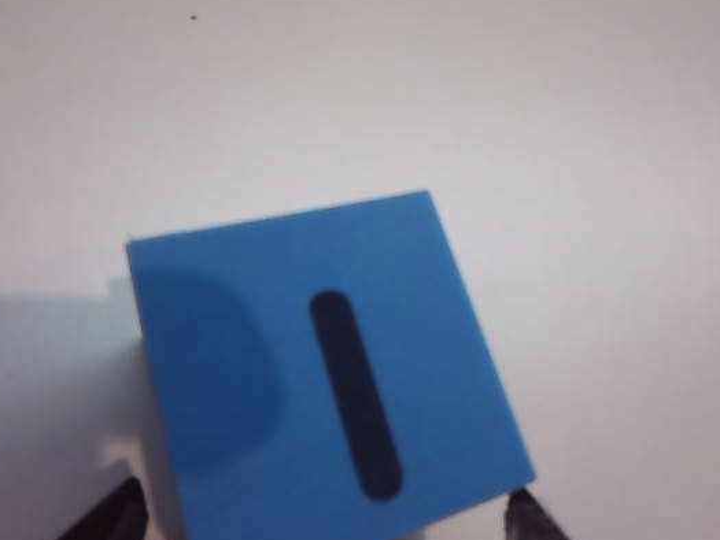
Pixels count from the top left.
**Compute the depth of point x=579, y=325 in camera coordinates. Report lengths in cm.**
17 cm

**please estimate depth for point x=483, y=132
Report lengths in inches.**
7 in

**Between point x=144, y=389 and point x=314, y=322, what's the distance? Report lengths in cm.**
6 cm

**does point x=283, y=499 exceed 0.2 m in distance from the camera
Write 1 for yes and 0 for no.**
0

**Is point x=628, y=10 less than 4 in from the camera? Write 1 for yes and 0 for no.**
0

